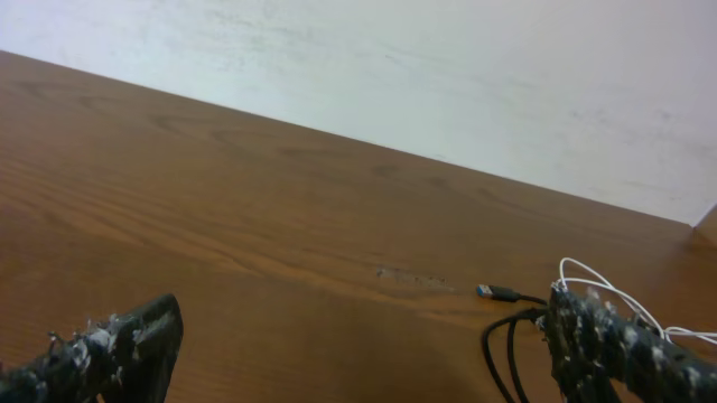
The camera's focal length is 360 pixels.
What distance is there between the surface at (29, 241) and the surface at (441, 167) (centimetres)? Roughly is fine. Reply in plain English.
51 cm or so.
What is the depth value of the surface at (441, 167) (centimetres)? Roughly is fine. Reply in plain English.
Close to 59 cm.
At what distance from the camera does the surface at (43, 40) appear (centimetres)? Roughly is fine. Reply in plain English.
59 cm from the camera.
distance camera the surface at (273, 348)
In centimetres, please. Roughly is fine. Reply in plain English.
Estimated at 27 cm.
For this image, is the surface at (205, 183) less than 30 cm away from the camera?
No
